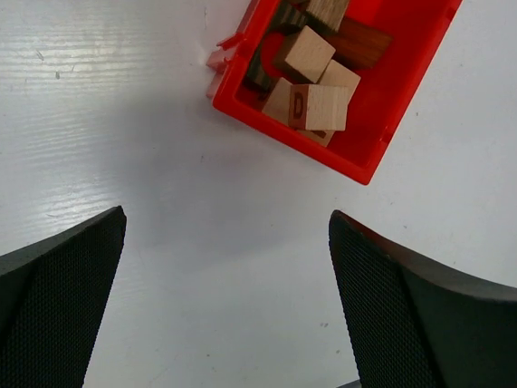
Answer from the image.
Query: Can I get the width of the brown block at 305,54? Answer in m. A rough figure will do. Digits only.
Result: 0.04
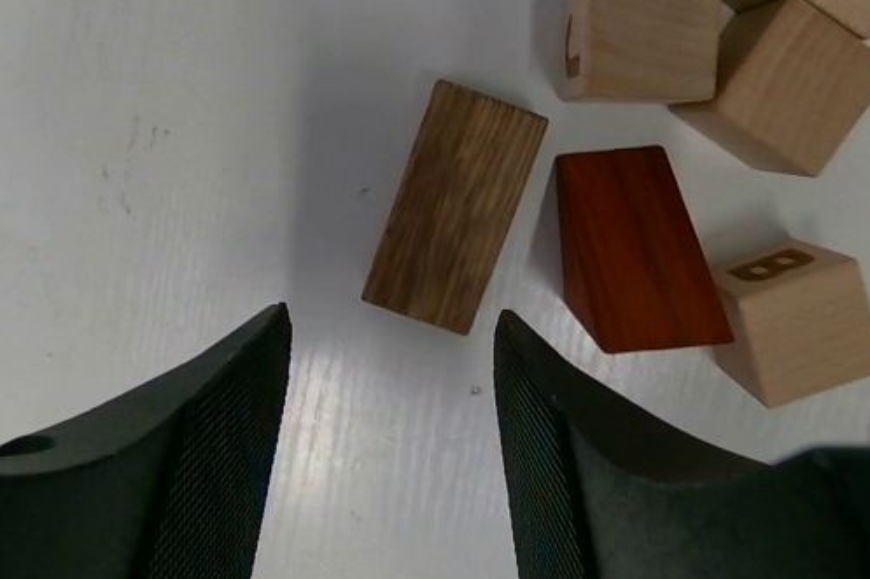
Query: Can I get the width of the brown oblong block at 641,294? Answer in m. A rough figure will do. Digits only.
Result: 0.03
